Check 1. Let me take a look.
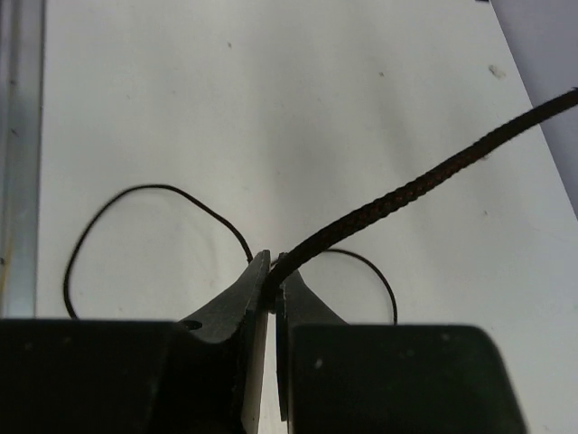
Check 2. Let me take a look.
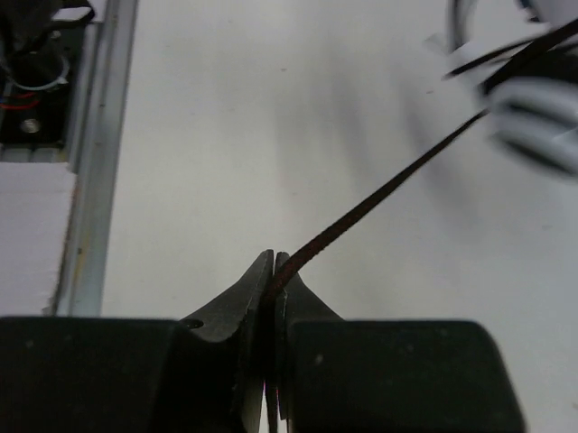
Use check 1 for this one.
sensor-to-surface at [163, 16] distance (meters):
0.423
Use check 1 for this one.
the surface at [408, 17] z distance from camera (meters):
0.545
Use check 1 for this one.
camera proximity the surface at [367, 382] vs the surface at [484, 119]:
surface at [367, 382]
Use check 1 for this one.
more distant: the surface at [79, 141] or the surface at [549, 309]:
surface at [549, 309]
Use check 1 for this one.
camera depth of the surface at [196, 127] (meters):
0.397
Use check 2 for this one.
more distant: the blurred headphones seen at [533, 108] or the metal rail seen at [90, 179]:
metal rail
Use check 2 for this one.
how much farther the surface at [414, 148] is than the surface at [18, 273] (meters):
0.136
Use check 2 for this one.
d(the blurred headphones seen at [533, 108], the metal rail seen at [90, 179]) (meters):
0.427
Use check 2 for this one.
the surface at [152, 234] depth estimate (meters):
0.385
